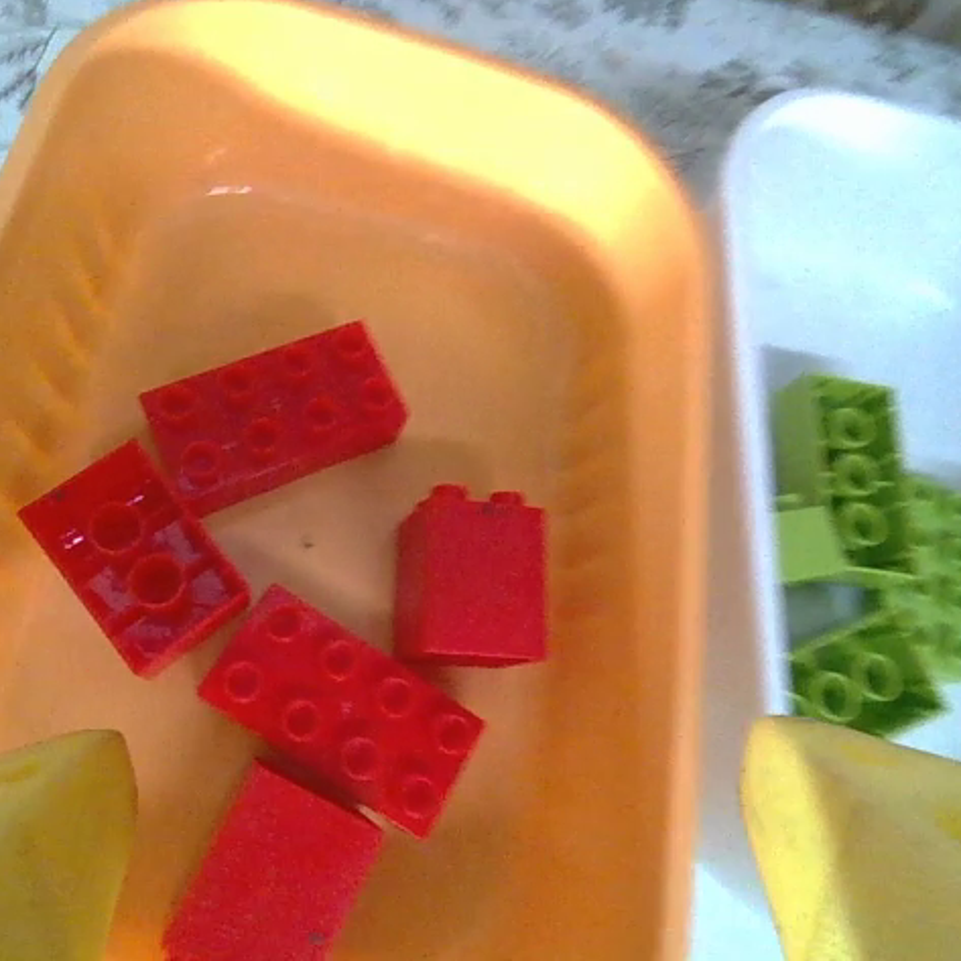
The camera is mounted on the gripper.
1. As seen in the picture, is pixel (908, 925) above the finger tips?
no
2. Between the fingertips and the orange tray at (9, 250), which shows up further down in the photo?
the fingertips
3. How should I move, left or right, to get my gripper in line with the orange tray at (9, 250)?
left
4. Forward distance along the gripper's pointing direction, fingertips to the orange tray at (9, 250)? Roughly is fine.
roughly 10cm
